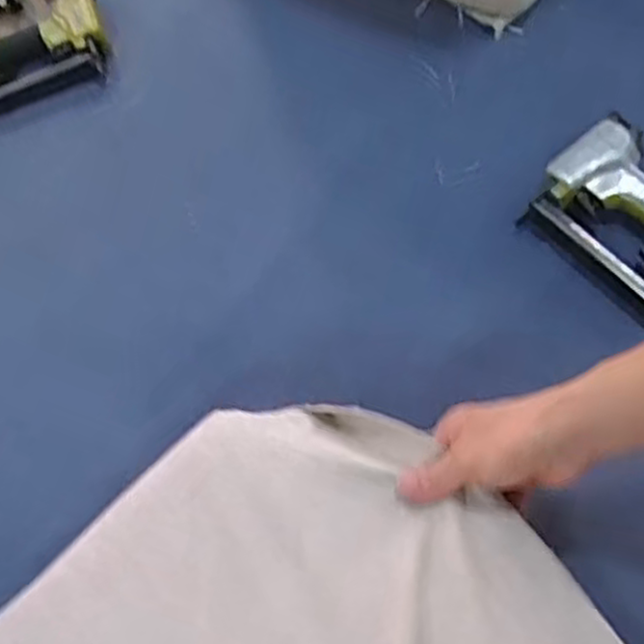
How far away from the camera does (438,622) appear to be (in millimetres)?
495

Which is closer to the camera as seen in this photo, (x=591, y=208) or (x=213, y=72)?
(x=591, y=208)

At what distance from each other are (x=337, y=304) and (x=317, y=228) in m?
0.101

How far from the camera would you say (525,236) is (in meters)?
0.724

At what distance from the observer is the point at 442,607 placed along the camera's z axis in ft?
1.641

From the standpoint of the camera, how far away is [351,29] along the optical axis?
2.904 feet

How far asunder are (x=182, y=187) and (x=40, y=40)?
0.312 meters

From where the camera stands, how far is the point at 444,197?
0.777 m

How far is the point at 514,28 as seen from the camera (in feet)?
2.885

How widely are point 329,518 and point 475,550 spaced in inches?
4.22

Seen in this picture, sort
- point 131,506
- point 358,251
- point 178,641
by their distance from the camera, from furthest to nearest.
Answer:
1. point 358,251
2. point 131,506
3. point 178,641

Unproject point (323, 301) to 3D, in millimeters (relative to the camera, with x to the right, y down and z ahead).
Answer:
(2, -18, 700)

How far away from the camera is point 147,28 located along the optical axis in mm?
964

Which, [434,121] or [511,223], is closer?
[511,223]

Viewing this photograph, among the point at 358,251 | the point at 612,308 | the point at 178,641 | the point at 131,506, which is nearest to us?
the point at 178,641

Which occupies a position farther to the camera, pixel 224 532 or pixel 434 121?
pixel 434 121

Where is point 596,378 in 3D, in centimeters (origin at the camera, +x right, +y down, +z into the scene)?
(17.9, 3.7, 48.2)

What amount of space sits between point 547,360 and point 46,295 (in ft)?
1.680

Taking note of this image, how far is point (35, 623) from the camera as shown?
1.763ft

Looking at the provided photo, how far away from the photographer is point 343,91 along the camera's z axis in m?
0.843

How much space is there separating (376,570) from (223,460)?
0.478 ft

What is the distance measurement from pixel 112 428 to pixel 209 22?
52.0 centimetres

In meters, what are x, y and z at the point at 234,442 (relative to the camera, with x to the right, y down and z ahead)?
(-0.067, 0.095, 0.586)
